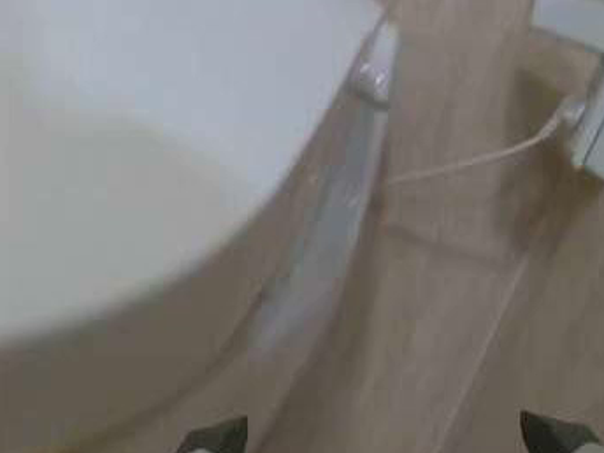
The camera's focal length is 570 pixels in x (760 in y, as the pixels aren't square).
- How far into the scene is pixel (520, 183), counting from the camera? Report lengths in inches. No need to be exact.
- Close to 29 inches.
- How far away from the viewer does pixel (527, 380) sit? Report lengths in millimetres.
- It's about 722 millimetres away.
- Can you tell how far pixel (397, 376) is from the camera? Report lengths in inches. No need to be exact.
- Maybe 30 inches.
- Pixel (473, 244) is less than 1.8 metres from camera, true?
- Yes.
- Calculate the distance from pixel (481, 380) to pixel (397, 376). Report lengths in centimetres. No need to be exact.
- approx 12 centimetres
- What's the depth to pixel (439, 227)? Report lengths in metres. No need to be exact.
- Depth: 0.75 metres.
